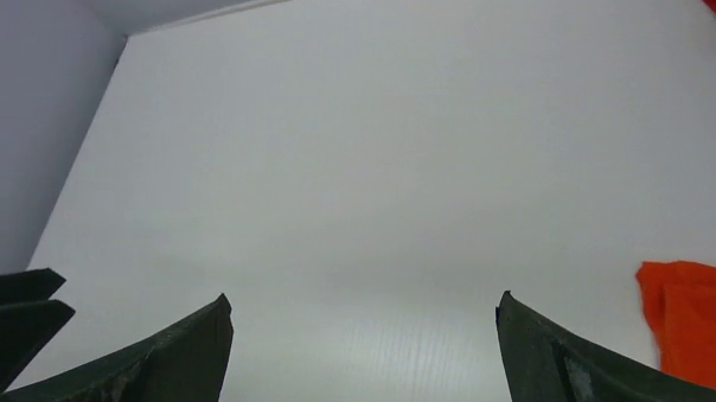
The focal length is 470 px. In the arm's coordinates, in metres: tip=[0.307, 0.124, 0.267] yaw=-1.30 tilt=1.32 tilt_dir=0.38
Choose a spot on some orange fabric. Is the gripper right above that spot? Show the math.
Orange fabric: at (699, 307)
Going straight down, the gripper lands at: (507, 400)
Offset right in the image ≈ 0.145 m
Offset up in the image ≈ 0.053 m
Image right, in the arm's axes = (cos(yaw), sin(yaw)) = (cos(-1.30), sin(-1.30)) = (0.267, -0.964)
Image up, in the arm's axes = (-sin(yaw), cos(yaw)) = (0.964, 0.267)
Move = offset right × image right + offset up × image up = 0.145 × (0.267, -0.964) + 0.053 × (0.964, 0.267) = (0.090, -0.126) m
Target = tip + move = (0.307, 0.124) + (0.090, -0.126) = (0.397, -0.002) m
Length of the move = √(0.090² + (-0.126)²) = 0.155 m
Lined up (within 0.02 m)? 0.155 ≥ 0.02, so no
